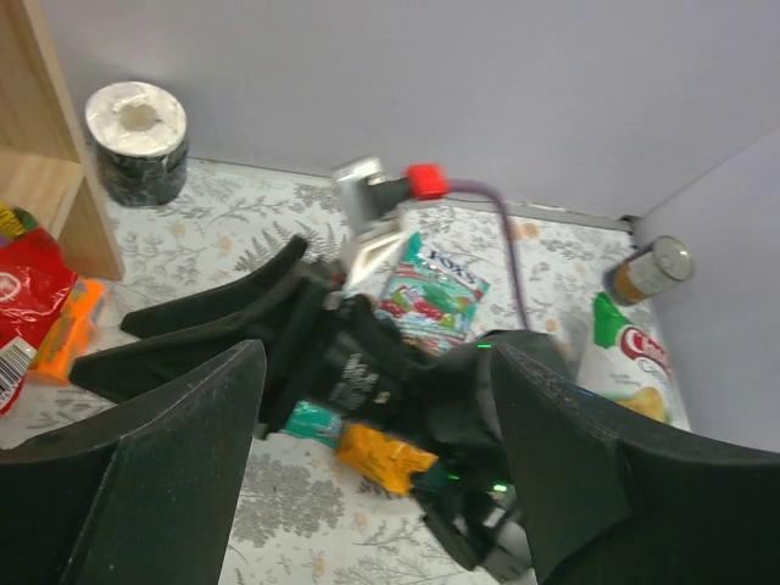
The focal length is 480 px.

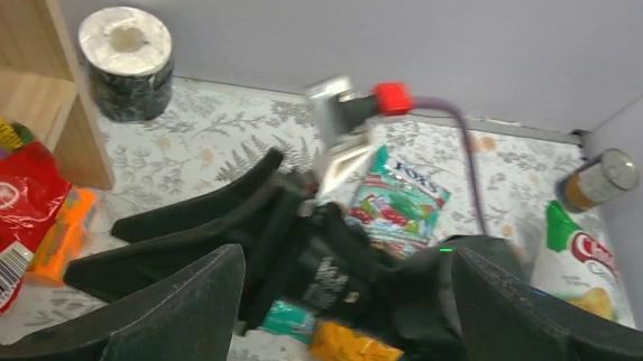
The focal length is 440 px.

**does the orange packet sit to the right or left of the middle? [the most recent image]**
Left

